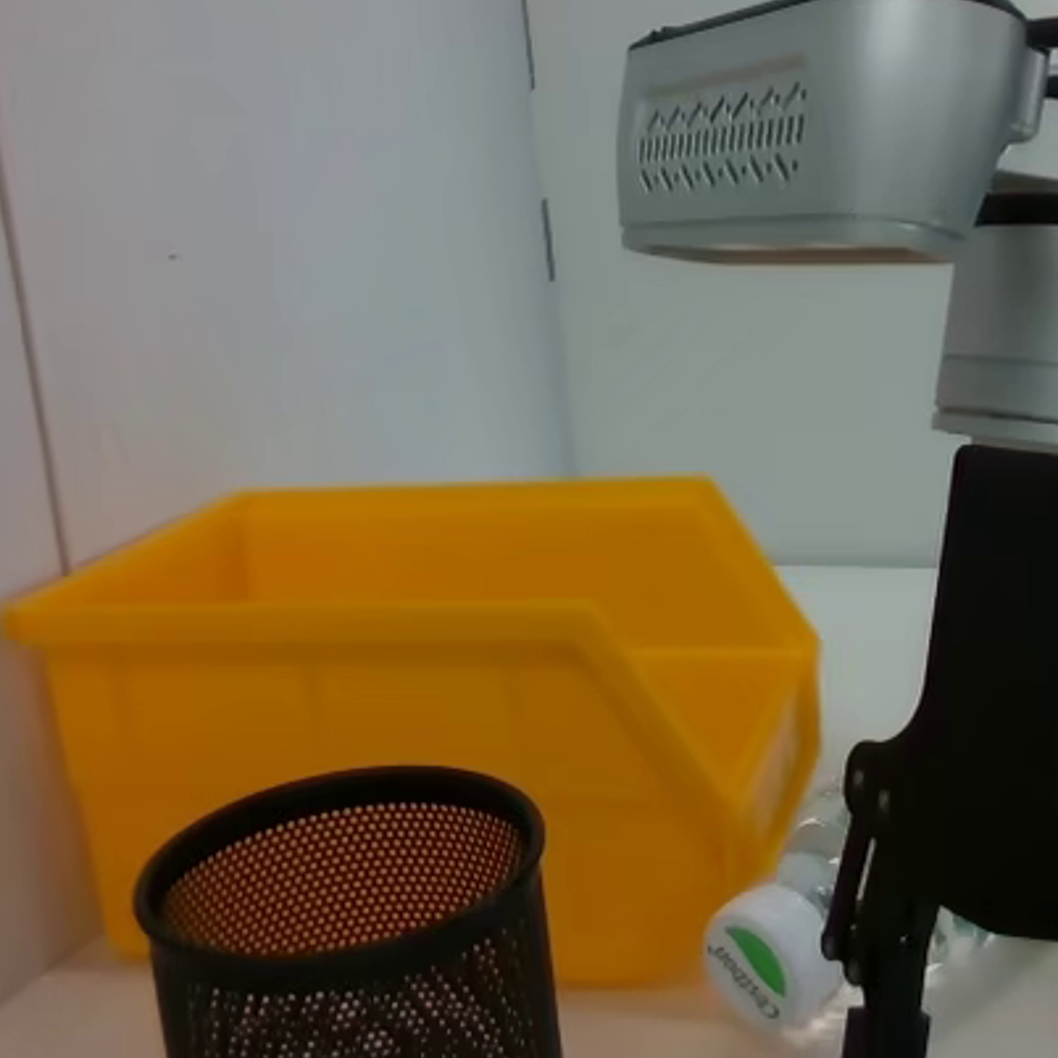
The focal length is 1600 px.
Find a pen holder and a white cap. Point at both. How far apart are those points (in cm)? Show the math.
Pen holder: pixel (356, 914), depth: about 37.0 cm
White cap: pixel (764, 961), depth: about 40.3 cm
Difference across the image: about 10.0 cm
Depth difference = 40.3 - 37.0 = 3.3 cm
Total distance = sqrt(difference across the image^2 + depth difference^2) = sqrt(10.0^2 + 3.3^2) = 10.5 cm
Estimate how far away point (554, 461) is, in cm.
87.9
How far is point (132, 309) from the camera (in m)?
0.546
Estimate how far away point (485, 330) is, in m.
0.797
